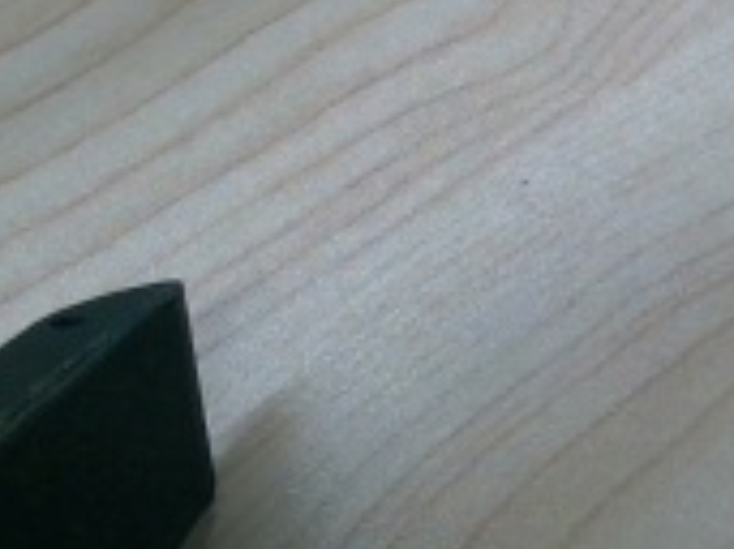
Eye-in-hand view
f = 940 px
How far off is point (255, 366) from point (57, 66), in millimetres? around 42 millimetres
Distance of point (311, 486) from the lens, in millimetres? around 83 millimetres
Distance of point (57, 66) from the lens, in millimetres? around 109 millimetres
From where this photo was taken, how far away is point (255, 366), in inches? around 3.5 inches
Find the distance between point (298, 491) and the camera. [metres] around 0.083 metres
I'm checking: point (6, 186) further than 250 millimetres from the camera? no
